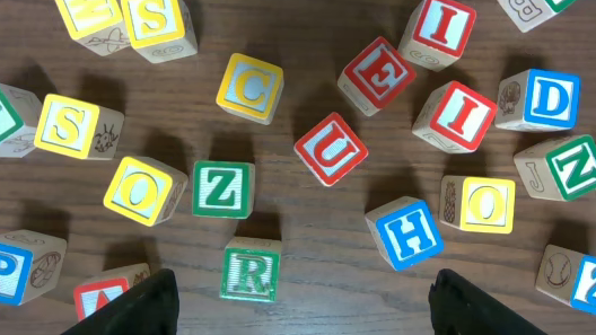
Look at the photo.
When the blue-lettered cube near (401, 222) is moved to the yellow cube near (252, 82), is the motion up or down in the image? up
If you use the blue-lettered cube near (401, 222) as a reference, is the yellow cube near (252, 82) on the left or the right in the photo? left
